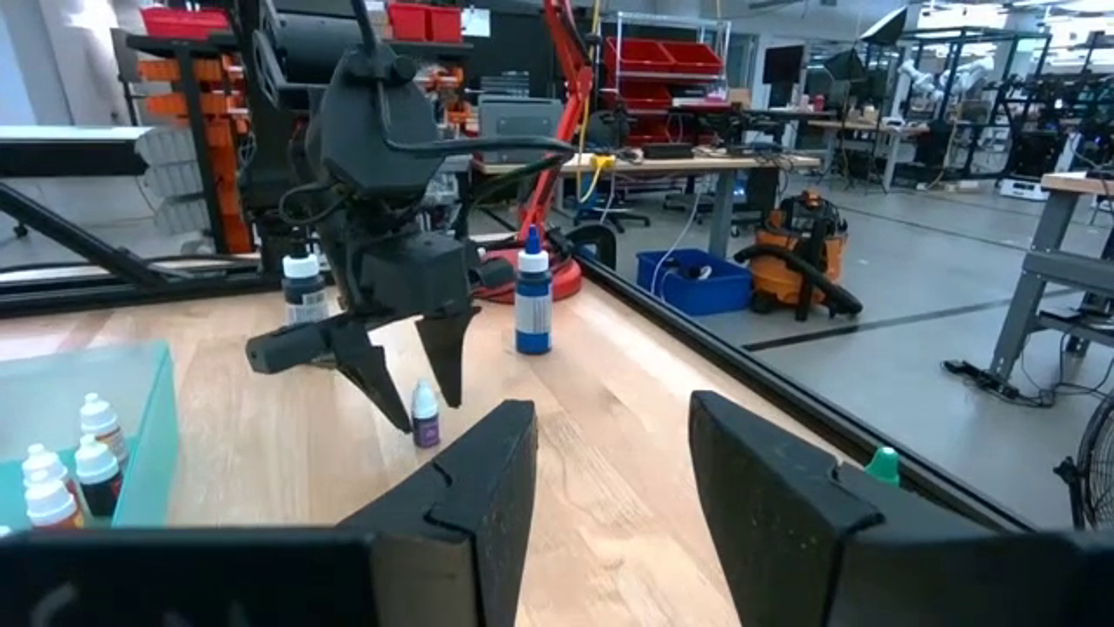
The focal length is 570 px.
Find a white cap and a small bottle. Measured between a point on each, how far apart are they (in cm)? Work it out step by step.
White cap: at (98, 467), depth ~ 30.8 cm
Small bottle: at (535, 277), depth ~ 51.0 cm
Gap in the image plane ~ 26.1 cm
Depth gap = 51.0 - 30.8 = 20.2 cm
Straight-line distance = sqrt(gap in the image plane**2 + depth gap**2) = sqrt(26.1**2 + 20.2**2) = 33.0 cm
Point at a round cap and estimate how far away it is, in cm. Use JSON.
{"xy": [98, 417], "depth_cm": 32.5}
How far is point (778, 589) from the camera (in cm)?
7.1
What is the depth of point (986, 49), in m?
4.72
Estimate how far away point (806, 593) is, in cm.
6.5
